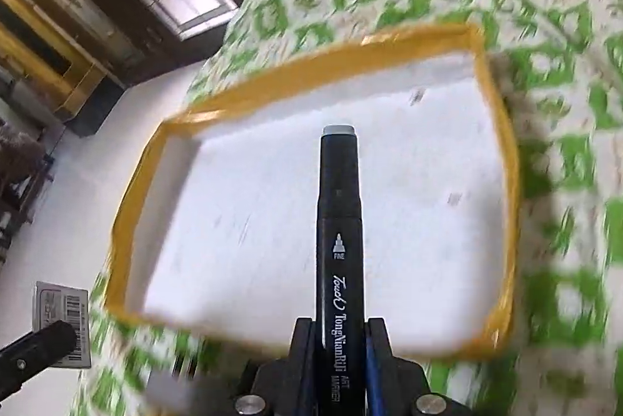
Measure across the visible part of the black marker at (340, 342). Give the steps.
Physical span ~ 1.4 cm
Endpoints: (316, 342), (365, 342)
Span in the image = 365 - 316 = 49 px
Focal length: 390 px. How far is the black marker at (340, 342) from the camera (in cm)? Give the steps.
Distance from the camera = focal length * physical span / span in the image = 390 * 1.4 / 49 = 11.1 cm
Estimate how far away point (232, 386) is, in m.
0.228
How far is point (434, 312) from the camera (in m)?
0.186
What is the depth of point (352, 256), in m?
0.116
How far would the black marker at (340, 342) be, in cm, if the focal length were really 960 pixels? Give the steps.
Distance from the camera = focal length * physical span / span in the image = 960 * 1.4 / 49 = 27.4 cm
